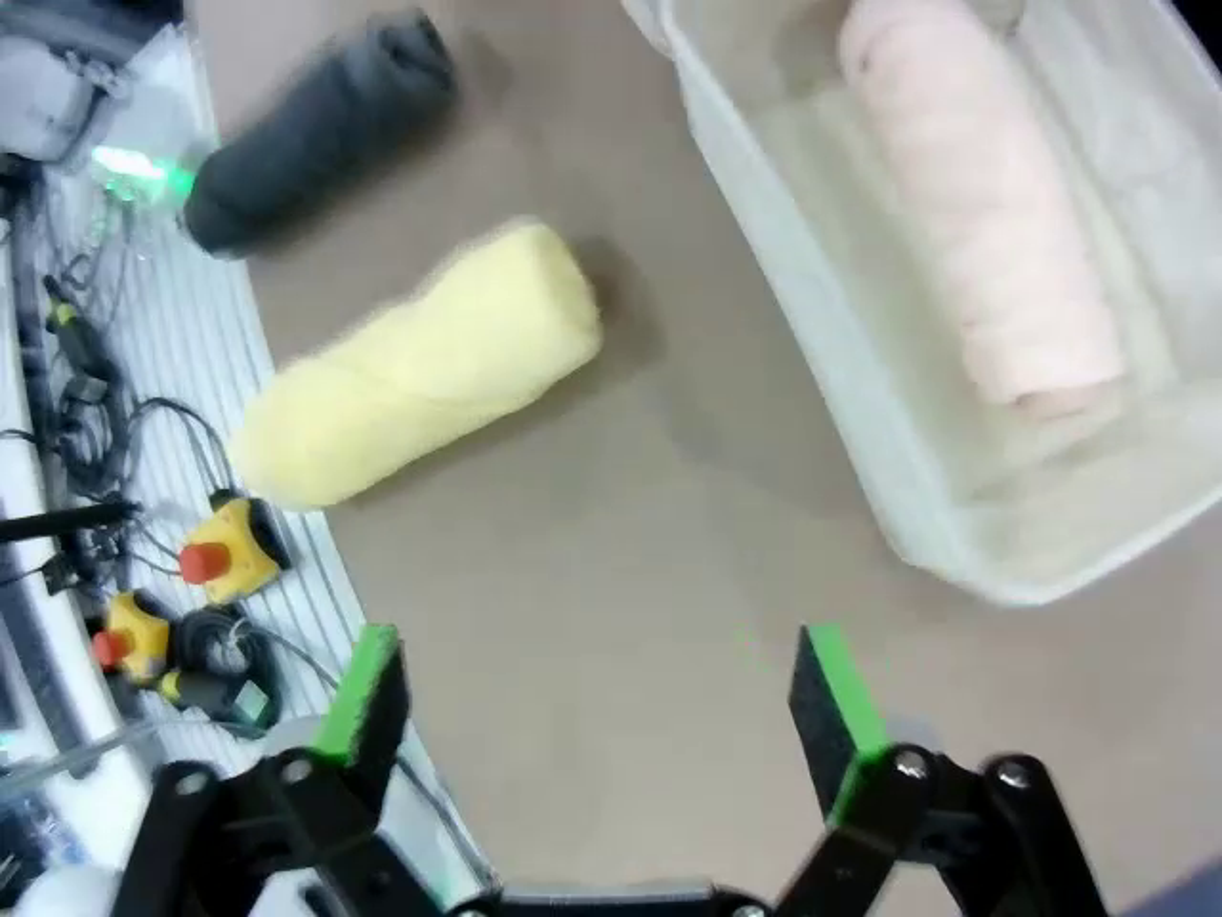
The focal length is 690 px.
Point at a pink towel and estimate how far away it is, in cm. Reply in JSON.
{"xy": [984, 213], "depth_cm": 25.1}
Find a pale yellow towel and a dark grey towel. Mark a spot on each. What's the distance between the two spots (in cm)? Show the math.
Pale yellow towel: pixel (411, 392), depth: about 33.2 cm
Dark grey towel: pixel (316, 134), depth: about 34.2 cm
Gap in the image plane: about 17.1 cm
Depth gap = 34.2 - 33.2 = 1.0 cm
Total distance = sqrt(gap in the image plane^2 + depth gap^2) = sqrt(17.1^2 + 1.0^2) = 17.1 cm
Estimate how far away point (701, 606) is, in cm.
37.1
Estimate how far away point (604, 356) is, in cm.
37.5
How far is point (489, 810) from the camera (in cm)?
41.8
